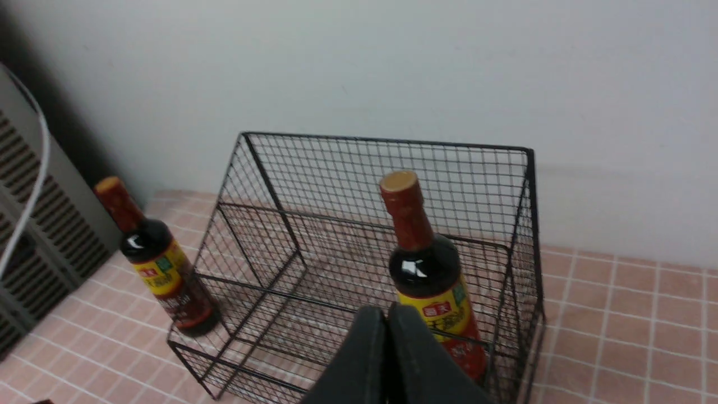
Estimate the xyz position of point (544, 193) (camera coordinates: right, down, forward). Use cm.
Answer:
(23.0, -2.3, 67.1)

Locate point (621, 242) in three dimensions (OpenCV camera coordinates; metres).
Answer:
(0.329, 0.040, 0.669)

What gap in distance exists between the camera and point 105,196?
0.612 m

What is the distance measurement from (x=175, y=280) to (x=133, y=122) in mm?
465

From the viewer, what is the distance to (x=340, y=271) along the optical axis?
77.3 cm

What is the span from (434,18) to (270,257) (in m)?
0.469

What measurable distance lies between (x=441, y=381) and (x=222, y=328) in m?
0.718

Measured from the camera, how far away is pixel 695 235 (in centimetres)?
61.2

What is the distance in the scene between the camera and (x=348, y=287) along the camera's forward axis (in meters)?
0.745

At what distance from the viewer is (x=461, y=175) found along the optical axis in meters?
0.716

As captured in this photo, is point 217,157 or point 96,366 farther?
point 217,157

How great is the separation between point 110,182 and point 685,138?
65.2 cm

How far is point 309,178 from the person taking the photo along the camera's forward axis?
2.899 feet

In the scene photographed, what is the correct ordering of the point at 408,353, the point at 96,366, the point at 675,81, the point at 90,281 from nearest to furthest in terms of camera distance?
1. the point at 408,353
2. the point at 675,81
3. the point at 96,366
4. the point at 90,281

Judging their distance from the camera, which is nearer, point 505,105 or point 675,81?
point 675,81

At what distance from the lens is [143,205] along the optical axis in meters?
1.237

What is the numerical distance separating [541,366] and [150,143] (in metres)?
0.846

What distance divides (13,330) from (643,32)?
1089 mm

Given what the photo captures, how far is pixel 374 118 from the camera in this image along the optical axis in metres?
0.718

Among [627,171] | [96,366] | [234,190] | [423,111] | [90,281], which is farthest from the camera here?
[234,190]

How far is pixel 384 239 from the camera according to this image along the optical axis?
81.5cm

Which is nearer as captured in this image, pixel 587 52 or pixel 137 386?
pixel 587 52

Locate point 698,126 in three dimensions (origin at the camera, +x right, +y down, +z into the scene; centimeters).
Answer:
(33.8, -8.7, 52.6)
